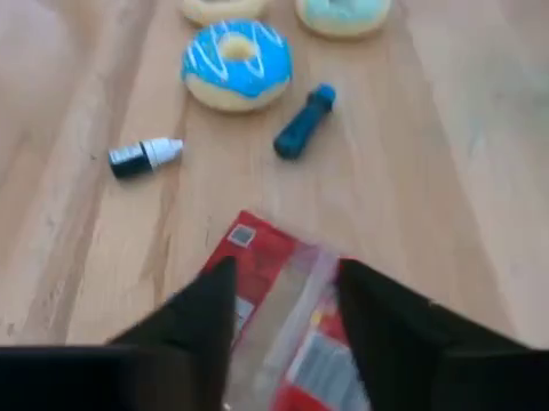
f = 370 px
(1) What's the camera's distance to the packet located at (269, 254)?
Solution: Roughly 8.5 inches.
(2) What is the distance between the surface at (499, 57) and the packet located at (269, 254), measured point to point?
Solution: Roughly 10.3 inches.
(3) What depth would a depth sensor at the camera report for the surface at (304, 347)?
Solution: Roughly 7.5 inches.
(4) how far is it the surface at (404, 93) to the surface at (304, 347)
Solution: Roughly 8.2 inches.
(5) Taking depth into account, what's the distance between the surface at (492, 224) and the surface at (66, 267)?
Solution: Roughly 10.1 inches.
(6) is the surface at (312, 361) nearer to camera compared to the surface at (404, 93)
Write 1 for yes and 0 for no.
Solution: 1
